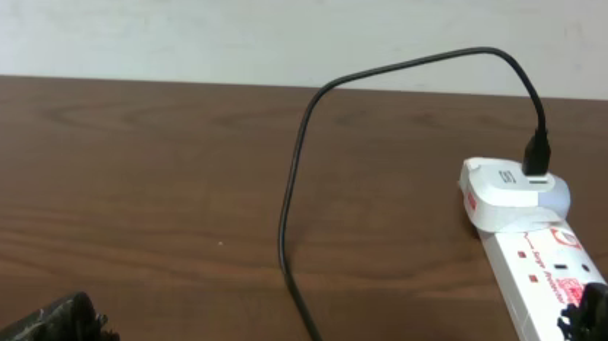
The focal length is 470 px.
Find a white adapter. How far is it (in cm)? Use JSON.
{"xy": [516, 204], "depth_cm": 32.6}
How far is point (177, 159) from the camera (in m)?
0.456
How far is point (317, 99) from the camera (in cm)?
53.9
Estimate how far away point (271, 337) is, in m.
0.285
